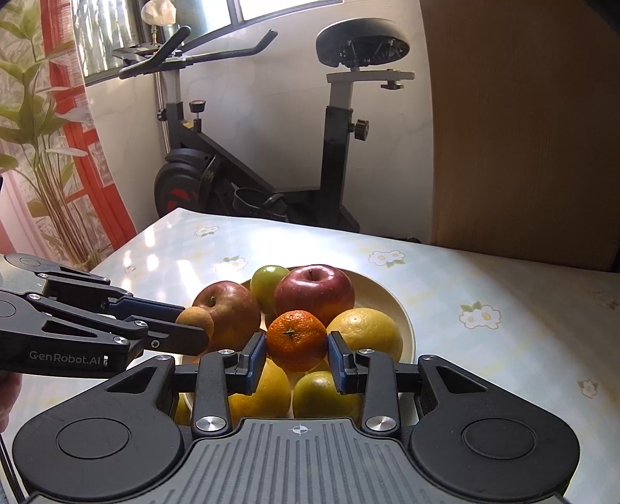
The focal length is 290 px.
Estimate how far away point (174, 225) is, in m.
0.560
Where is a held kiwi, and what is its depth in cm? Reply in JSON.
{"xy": [194, 320], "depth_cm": 17.8}
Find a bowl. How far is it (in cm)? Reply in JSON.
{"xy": [391, 302], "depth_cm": 25.1}
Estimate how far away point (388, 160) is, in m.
0.907
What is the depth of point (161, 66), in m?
0.687
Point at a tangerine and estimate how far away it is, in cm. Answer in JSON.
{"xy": [296, 339], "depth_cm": 12.6}
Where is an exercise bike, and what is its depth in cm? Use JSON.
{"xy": [334, 158], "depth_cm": 72.4}
